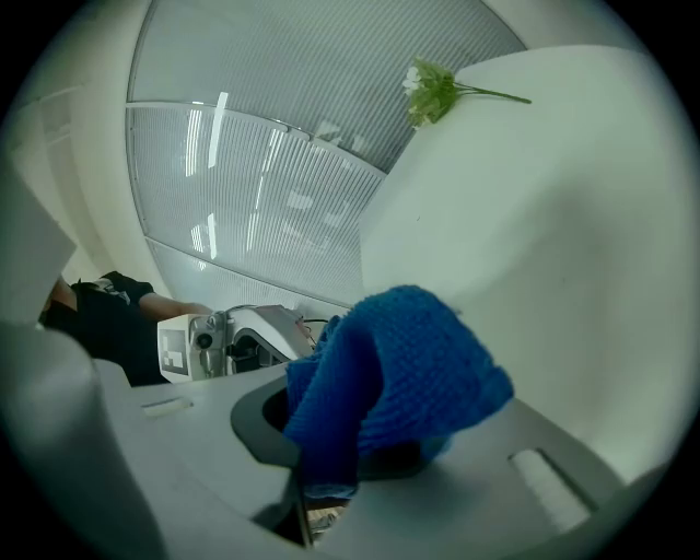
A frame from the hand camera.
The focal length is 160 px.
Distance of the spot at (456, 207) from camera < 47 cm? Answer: Yes.
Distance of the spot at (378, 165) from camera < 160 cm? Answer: Yes.
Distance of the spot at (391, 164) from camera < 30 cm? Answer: No.
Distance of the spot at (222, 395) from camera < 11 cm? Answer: Yes.
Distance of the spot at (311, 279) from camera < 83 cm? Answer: No.
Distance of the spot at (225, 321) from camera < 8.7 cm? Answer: No.
